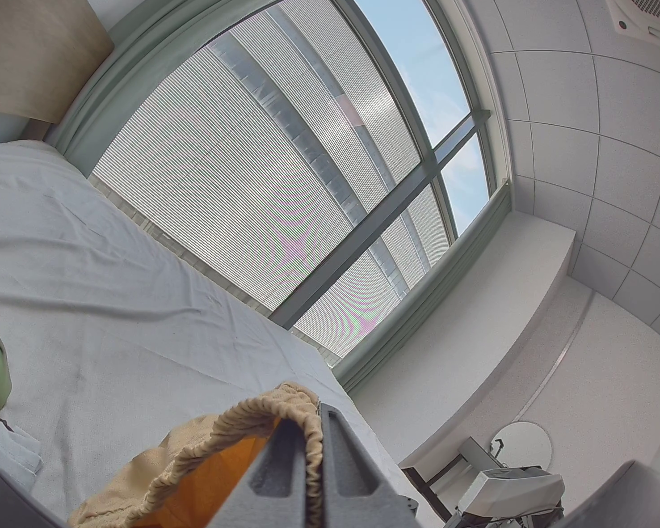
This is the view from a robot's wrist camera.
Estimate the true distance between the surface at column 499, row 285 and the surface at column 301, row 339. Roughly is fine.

Roughly 190 cm.

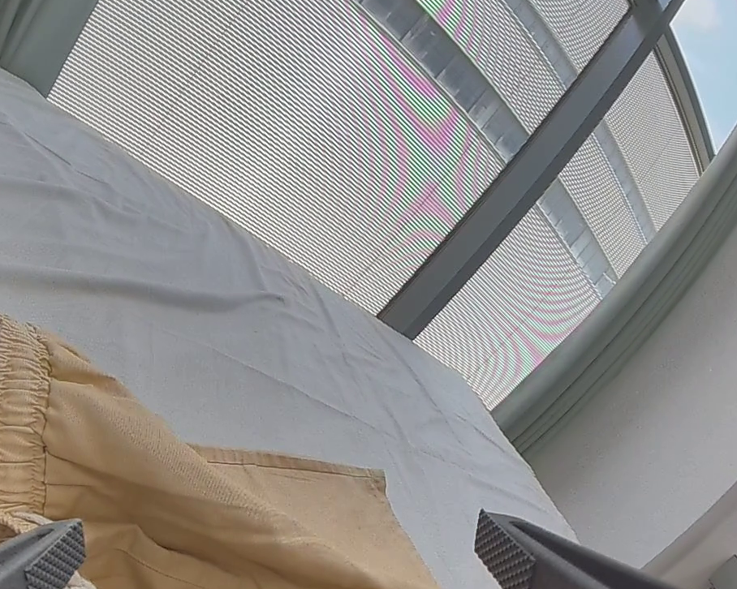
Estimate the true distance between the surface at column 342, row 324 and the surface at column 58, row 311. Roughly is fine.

Roughly 74 cm.

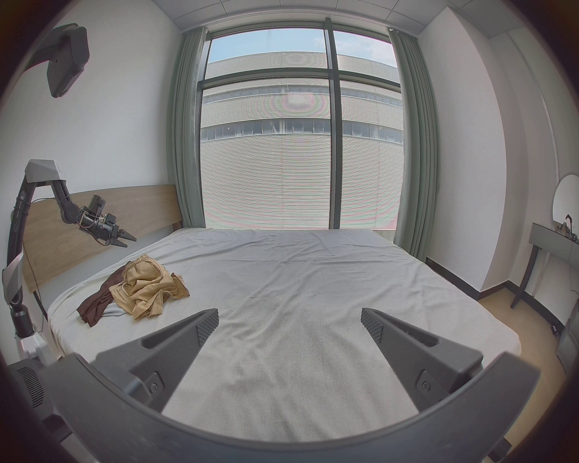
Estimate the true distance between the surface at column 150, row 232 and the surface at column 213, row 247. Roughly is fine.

Roughly 66 cm.

